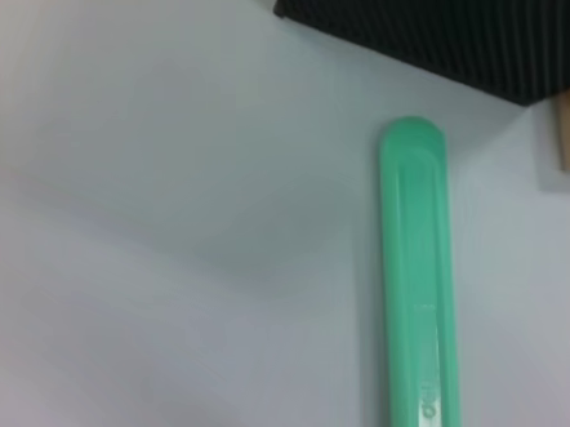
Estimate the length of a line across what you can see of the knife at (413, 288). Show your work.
Physical span: about 1.7 cm
Endpoints: (383, 290), (451, 287)
Span in the image = sqrt((451 - 383)^2 + (290 - 287)^2) = 68 px
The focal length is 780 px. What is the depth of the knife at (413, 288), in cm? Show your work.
Distance from the camera = focal length * physical span / span in the image = 780 * 1.7 / 68 = 19.5 cm
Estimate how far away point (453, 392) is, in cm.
18.9
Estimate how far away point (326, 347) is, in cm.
19.3
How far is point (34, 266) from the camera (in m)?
0.189
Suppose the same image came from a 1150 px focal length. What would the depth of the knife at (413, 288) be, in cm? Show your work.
Distance from the camera = focal length * physical span / span in the image = 1150 * 1.7 / 68 = 28.8 cm
